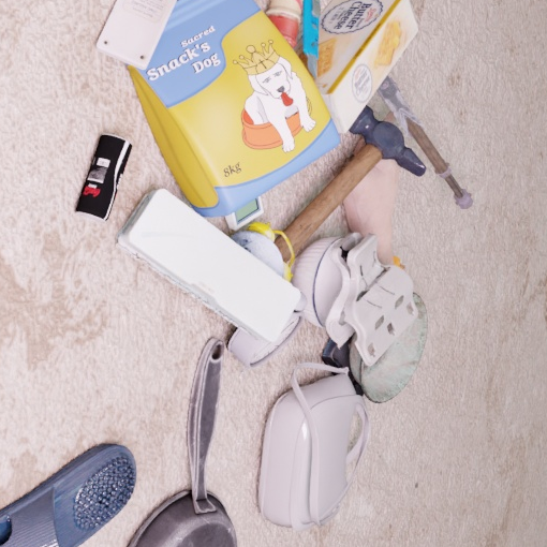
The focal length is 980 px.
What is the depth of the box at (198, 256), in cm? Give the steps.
Edges: (134, 212), (290, 322)
Real size ≈ 19.6 cm
Apparent size = sqrt((290 - 134)^2 + (322 - 212)^2) = 191 px
Depth = focal length * real size / apparent size = 980 * 19.6 / 191 = 100.6 cm
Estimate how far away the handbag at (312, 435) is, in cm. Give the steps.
Edges: (340, 367), (279, 525)
Real size ≈ 21.8 cm
Apparent size = sqrt((340 - 279)^2 + (525 - 367)^2) = 169 px
Depth = focal length * real size / apparent size = 980 * 21.8 / 169 = 126.4 cm
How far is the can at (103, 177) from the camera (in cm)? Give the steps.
Edges: (117, 136), (90, 215)
Real size ≈ 7.9 cm
Apparent size = sqrt((117 - 90)^2 + (215 - 136)^2) = 83 px
Depth = focal length * real size / apparent size = 980 * 7.9 / 83 = 93.3 cm
